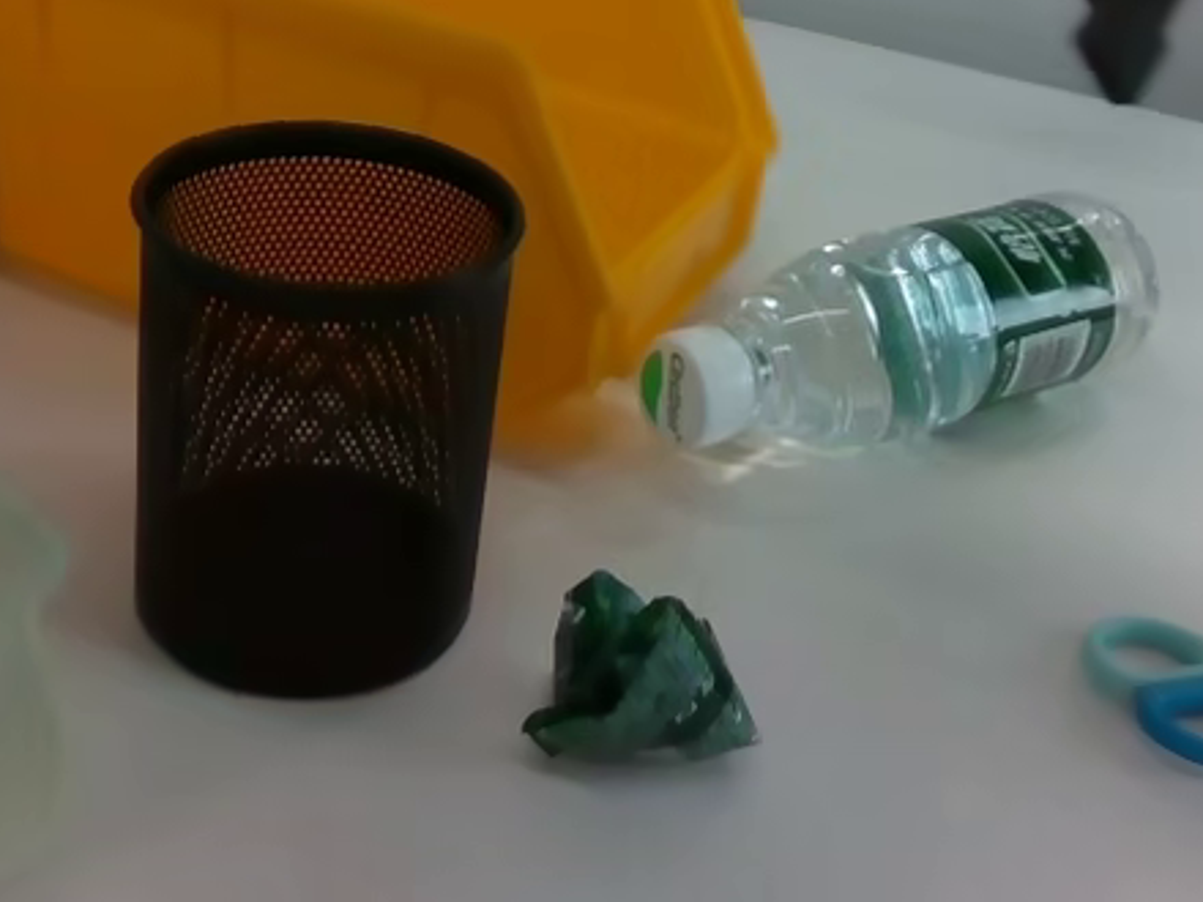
Q: Would a 0.055 meters slot accommodate the pen holder widthwise?
A: nope
Q: Estimate the physical length of the pen holder from the picture. Measure in metres.
A: approximately 0.129 meters
Q: need width of the bottle
Measure in metres.
A: approximately 0.058 meters
